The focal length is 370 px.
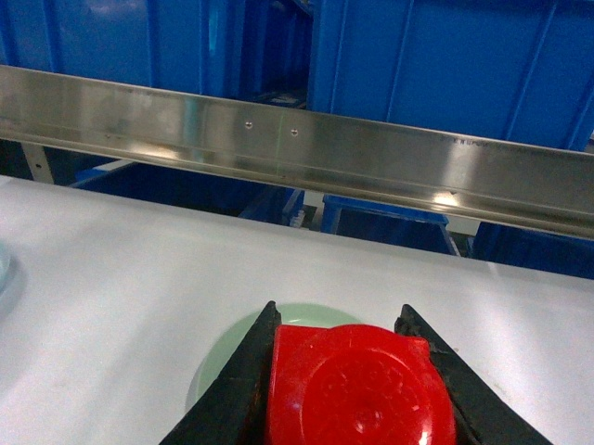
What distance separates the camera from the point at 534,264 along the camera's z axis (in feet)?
2.421

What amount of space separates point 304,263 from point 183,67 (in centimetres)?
28.2

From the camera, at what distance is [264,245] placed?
504mm

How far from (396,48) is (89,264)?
0.426 metres

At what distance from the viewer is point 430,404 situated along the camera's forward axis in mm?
63

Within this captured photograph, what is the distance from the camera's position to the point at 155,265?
44.7 centimetres

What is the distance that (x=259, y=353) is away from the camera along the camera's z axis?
7.3 centimetres

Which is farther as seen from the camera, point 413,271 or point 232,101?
point 413,271

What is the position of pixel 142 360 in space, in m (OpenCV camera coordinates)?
(-0.150, 0.123, 0.341)

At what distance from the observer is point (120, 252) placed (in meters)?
0.460

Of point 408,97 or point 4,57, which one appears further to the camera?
point 4,57

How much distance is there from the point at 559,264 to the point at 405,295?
469 mm

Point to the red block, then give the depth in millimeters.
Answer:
(358, 390), 64 millimeters

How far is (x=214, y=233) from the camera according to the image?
51.5 centimetres

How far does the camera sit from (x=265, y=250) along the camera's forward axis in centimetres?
49.5

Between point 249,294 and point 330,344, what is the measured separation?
364mm

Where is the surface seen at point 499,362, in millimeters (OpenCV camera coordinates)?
(203, 140, 380)

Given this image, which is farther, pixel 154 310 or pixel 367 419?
pixel 154 310
